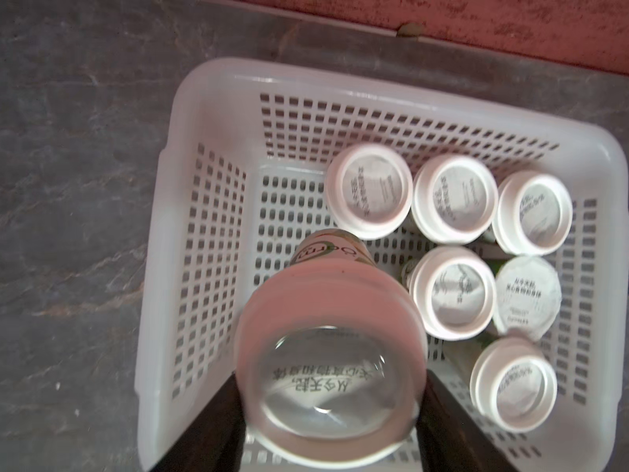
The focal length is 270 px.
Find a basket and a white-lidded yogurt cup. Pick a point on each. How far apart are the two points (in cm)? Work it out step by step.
Basket: pixel (264, 120), depth ≈ 20.1 cm
White-lidded yogurt cup: pixel (369, 177), depth ≈ 21.6 cm
Offset in the image plane ≈ 9.0 cm
Depth offset = 21.6 - 20.1 = 1.5 cm
Distance = sqrt(offset in the image plane^2 + depth offset^2) = sqrt(9.0^2 + 1.5^2) = 9.1 cm
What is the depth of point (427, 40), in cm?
32.5
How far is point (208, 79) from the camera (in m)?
0.169
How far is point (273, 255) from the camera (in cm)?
27.0
